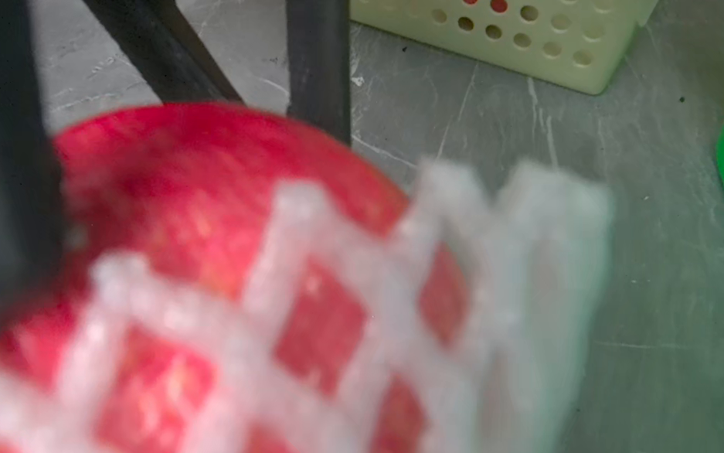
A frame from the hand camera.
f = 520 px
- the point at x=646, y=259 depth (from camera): 24.1 cm
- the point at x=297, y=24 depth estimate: 9.7 cm
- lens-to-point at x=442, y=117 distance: 28.8 cm
